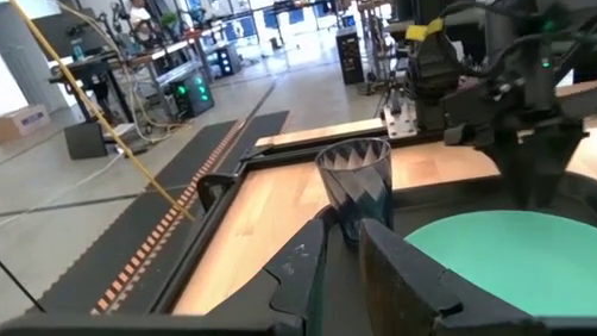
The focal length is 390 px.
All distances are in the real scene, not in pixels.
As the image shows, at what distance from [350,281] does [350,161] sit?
153mm

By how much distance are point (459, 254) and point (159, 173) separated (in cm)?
332.6

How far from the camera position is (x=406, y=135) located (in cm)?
70.9

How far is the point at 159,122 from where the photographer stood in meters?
4.957

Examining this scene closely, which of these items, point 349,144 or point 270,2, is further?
point 270,2

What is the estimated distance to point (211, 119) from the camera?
461.0 cm

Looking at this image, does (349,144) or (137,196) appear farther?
(137,196)

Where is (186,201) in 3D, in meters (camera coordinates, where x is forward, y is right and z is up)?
(2.768, -0.802, -0.244)

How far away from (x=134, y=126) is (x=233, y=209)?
4462mm

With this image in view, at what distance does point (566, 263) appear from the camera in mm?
368

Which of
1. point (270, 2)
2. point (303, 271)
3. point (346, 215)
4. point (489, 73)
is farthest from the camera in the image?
point (270, 2)

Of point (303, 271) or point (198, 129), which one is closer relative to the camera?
point (303, 271)

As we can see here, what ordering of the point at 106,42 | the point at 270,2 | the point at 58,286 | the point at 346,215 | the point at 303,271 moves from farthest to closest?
1. the point at 270,2
2. the point at 106,42
3. the point at 58,286
4. the point at 346,215
5. the point at 303,271

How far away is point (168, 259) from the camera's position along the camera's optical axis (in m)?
2.160

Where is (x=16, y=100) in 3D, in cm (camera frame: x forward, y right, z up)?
(580.5, -421.1, 100.1)

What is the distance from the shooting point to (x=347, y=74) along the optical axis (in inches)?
178.95

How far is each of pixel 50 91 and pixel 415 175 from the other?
22.001 ft

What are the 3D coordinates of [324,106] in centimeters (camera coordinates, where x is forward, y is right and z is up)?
(402.0, 26.9, 63.5)

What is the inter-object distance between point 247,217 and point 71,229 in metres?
2.775

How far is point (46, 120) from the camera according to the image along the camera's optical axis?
233.80 inches

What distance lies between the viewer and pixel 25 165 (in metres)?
4.755

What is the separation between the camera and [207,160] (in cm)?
341.4

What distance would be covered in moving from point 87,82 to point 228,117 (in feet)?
5.503
